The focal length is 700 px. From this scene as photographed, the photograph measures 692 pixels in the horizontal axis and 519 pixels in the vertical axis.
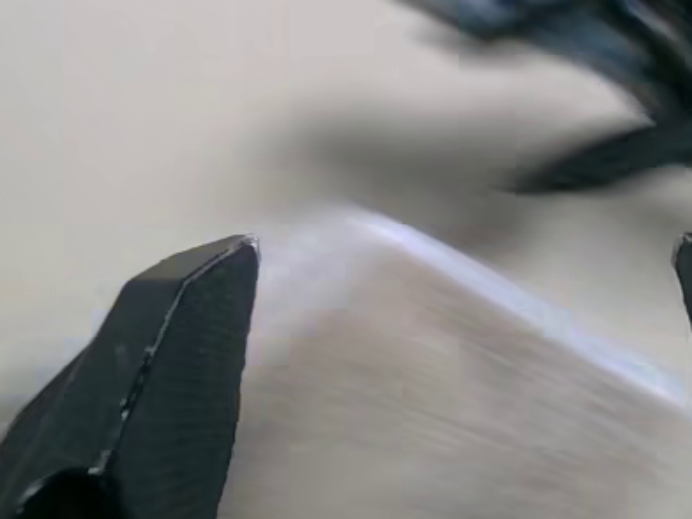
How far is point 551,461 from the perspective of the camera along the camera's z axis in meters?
0.202

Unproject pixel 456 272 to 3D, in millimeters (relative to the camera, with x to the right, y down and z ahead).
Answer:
(39, 4, 247)

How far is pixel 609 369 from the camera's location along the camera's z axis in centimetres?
23.3

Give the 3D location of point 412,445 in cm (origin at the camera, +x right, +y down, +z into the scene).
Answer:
(1.8, 5.0, 19.4)

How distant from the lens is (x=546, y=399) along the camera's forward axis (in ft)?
0.715

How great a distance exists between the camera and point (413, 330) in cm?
22.5

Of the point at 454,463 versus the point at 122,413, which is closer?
the point at 122,413

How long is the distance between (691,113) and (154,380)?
20.0cm

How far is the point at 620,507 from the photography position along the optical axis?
7.69 inches

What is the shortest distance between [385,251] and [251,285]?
5.66 inches

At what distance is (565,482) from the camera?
0.649 ft

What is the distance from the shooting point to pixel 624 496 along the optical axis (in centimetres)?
19.8

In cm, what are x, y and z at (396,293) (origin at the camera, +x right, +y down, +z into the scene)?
(1.7, 1.1, 23.4)

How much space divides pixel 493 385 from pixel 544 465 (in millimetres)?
28

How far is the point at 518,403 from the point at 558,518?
0.036 m

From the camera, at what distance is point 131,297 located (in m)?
0.078

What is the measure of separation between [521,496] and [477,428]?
22mm

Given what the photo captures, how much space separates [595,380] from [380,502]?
0.090m

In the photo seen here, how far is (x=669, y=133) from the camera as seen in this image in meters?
0.209
